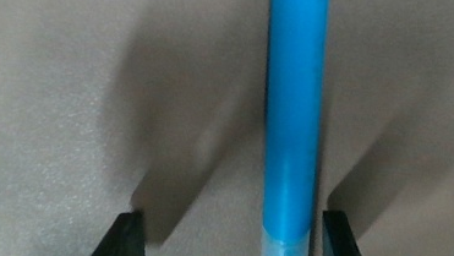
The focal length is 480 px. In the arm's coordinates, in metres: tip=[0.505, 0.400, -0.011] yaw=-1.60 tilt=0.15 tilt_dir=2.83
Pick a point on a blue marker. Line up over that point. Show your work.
Blue marker: at (295, 119)
Where the gripper would land: (232, 232)
Offset right in the picture ≈ 0.021 m
Offset up in the picture ≈ 0.049 m
Picture right, in the arm's axes = (cos(yaw), sin(yaw)) = (cos(-1.60), sin(-1.60)) = (-0.029, -1.000)
Picture up, in the arm's axes = (-sin(yaw), cos(yaw)) = (1.000, -0.029)
Move = offset right × picture right + offset up × picture up = 0.021 × (-0.029, -1.000) + 0.049 × (1.000, -0.029) = (0.048, -0.022) m
Goal = tip + move = (0.505, 0.400) + (0.048, -0.022) = (0.553, 0.378) m
Length of the move = √(0.048² + (-0.022)²) = 0.053 m
Already lined up (within 0.02 m)? 0.053 ≥ 0.02, so no
